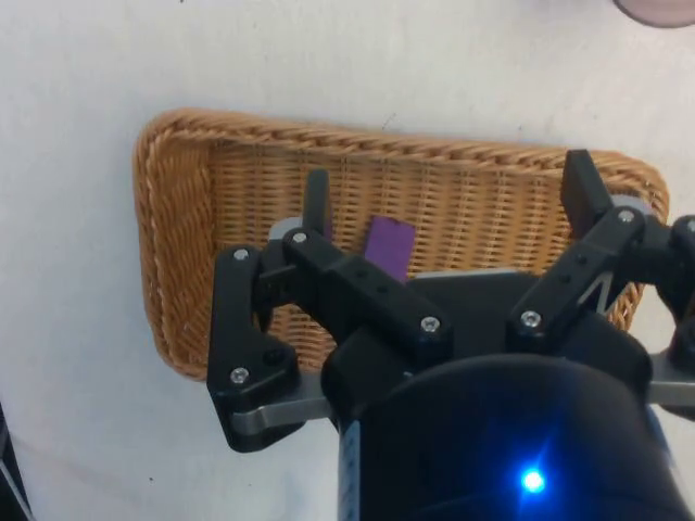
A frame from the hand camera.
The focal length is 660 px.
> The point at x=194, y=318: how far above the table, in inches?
It's 1.5 inches up.
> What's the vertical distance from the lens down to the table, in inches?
It's 15.8 inches up.
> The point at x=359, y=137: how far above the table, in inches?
It's 2.6 inches up.
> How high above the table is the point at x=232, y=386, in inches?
It's 11.6 inches up.
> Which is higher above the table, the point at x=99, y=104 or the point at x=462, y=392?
The point at x=462, y=392 is higher.
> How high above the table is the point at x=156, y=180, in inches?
It's 2.5 inches up.
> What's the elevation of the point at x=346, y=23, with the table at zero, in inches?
It's 0.0 inches up.
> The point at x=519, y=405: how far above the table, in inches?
It's 12.4 inches up.
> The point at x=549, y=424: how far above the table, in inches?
Its height is 12.6 inches.
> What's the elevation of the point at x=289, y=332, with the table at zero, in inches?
It's 0.9 inches up.
